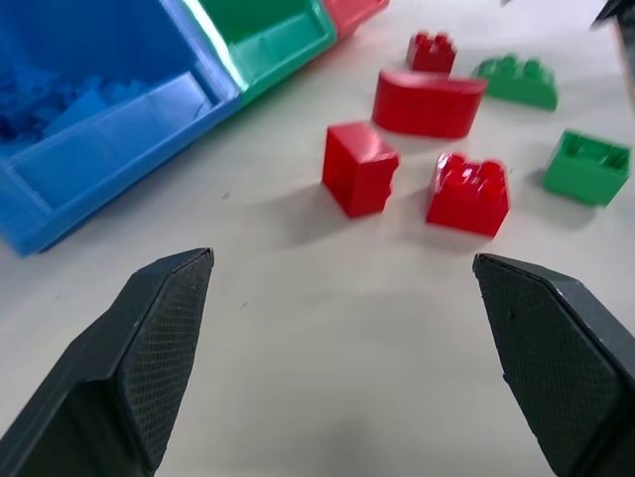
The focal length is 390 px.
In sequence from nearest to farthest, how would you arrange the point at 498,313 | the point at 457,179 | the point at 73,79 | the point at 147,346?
the point at 147,346
the point at 498,313
the point at 457,179
the point at 73,79

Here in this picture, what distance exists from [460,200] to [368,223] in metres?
0.041

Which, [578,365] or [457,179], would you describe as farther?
[457,179]

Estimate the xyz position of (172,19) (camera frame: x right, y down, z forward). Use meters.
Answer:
(-0.067, -0.103, 0.181)

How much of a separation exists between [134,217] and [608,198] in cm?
22.4

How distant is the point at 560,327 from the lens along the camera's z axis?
0.068 m

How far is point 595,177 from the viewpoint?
0.186 metres

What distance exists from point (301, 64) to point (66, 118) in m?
0.139

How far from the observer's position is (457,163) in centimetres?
17.9

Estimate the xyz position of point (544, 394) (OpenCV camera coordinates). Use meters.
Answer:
(0.043, 0.029, 0.072)

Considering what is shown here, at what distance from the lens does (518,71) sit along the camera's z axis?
278mm

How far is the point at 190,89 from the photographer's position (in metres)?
0.179

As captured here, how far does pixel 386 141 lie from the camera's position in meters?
0.233

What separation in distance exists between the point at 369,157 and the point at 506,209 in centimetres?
6.2

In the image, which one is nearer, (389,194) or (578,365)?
(578,365)

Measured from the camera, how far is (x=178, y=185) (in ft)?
0.628

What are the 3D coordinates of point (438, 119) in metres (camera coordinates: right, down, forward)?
(0.072, -0.071, 0.230)

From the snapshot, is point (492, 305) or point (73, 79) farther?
point (73, 79)

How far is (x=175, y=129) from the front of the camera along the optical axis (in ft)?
0.549

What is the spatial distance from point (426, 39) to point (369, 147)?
0.180m

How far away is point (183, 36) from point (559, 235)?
0.654 ft

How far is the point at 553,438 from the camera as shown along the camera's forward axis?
0.228ft

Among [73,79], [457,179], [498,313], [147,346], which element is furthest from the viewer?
[73,79]
